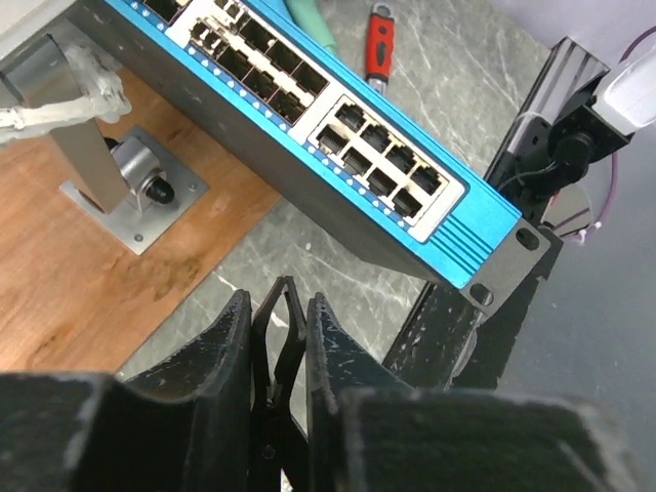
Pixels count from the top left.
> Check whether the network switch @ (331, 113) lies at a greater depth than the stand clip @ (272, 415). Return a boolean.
true
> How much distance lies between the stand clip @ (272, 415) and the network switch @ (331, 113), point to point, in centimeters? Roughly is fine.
13
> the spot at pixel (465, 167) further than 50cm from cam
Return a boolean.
false
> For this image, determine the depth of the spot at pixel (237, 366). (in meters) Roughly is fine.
0.09
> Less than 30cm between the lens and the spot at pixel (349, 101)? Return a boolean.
true
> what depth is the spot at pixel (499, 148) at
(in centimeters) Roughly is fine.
62
